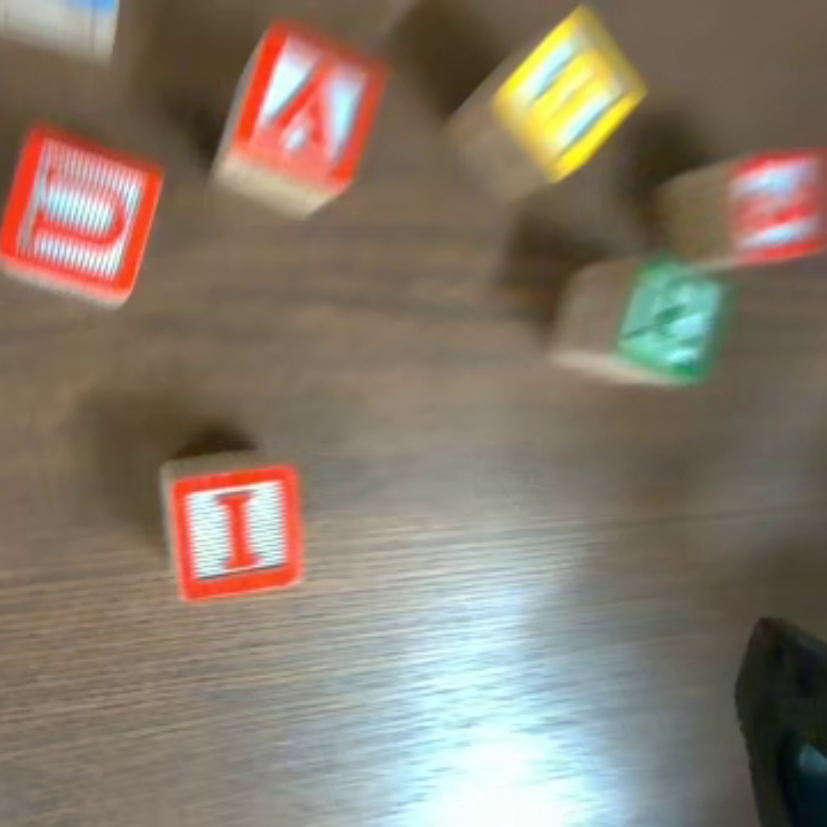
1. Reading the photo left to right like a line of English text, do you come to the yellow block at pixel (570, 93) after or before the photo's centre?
After
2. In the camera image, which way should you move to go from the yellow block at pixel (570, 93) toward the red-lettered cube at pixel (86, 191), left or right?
Left
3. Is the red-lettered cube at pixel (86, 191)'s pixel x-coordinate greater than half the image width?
No
